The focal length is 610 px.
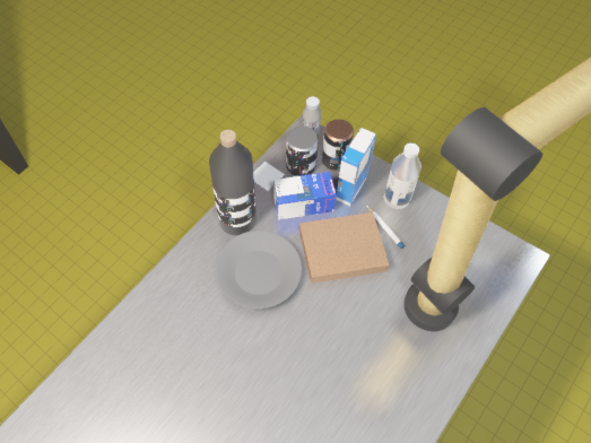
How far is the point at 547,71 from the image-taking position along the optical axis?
258.0 centimetres

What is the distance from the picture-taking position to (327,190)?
1.360m

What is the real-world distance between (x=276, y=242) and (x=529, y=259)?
54.8 cm

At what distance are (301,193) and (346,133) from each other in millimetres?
173

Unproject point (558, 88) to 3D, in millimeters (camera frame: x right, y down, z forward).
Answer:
(342, -174, 816)

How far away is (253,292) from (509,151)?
70.8 cm

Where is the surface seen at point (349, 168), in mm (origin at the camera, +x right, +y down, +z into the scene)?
(115, -113, 1308)

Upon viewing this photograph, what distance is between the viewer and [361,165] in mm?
1323

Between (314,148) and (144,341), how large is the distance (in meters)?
0.565

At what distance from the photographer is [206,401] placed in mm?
1192

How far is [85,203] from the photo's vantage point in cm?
220.5

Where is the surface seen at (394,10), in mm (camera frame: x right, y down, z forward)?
(450, -960, 2760)

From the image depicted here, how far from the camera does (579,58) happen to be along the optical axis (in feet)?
8.601

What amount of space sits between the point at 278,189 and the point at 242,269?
0.643ft

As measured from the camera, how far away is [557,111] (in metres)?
0.794

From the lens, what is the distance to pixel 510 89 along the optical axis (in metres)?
2.526

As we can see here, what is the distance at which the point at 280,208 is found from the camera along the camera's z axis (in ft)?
4.465
